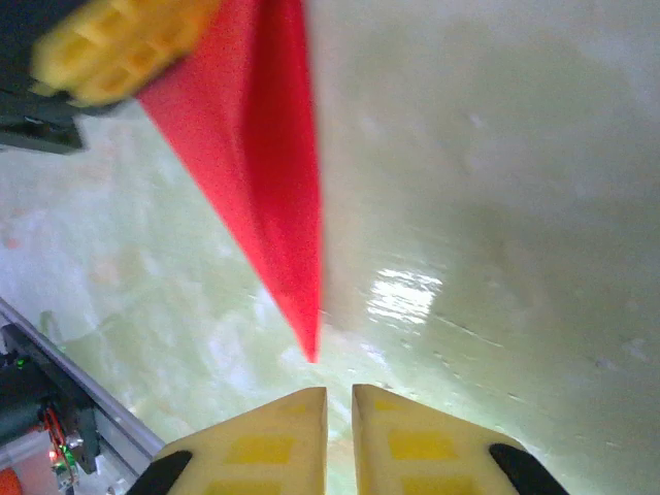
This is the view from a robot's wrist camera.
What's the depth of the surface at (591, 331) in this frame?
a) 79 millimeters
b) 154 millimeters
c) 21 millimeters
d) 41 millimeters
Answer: a
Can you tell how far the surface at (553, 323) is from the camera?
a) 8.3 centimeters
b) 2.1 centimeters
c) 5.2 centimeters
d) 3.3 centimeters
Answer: a
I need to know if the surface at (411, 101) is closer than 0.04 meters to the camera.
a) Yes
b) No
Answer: b
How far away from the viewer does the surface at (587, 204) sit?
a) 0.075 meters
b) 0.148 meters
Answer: a
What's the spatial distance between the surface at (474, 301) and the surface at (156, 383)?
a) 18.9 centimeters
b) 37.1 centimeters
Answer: a
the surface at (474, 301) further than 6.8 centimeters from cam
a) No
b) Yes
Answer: b
